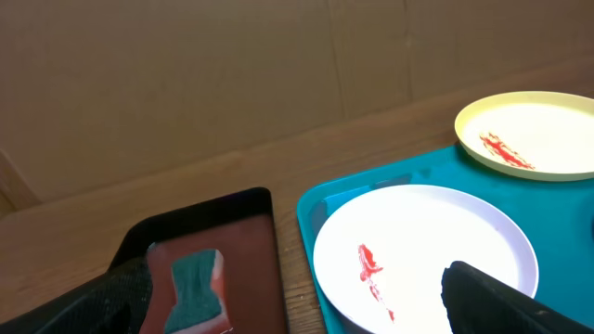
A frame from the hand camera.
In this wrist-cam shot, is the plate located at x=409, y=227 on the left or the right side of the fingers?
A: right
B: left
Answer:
A
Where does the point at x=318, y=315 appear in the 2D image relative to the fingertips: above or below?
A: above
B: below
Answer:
B
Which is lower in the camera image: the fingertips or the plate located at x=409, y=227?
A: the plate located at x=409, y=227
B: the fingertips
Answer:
B
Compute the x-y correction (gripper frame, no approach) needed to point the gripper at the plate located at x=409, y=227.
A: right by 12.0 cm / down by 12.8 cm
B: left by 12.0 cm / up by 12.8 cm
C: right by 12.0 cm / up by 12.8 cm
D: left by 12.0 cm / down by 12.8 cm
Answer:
A
